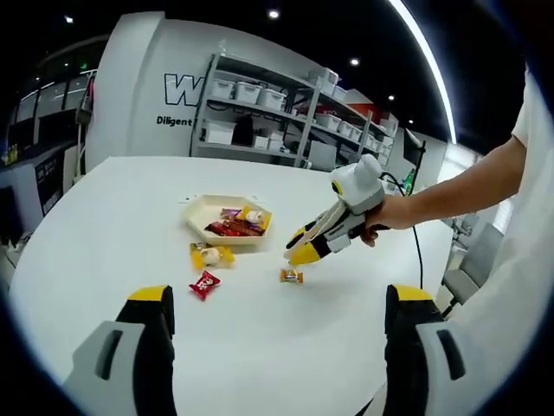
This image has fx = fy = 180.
Q: Tell me the distance from the camera to the spot at x=202, y=285. Use m.
A: 0.24m
Q: How far does the camera sit from the spot at x=392, y=106? Use m.
A: 3.97m
Q: Can you measure the spot at x=392, y=106 to the spot at x=309, y=152? Use m.
A: 3.67m
Q: How far does the camera sit from the spot at x=309, y=152? Use m.
A: 2.76m
Q: Please estimate how far the spot at x=411, y=119 lies from the spot at x=202, y=285. Use m.
A: 6.48m
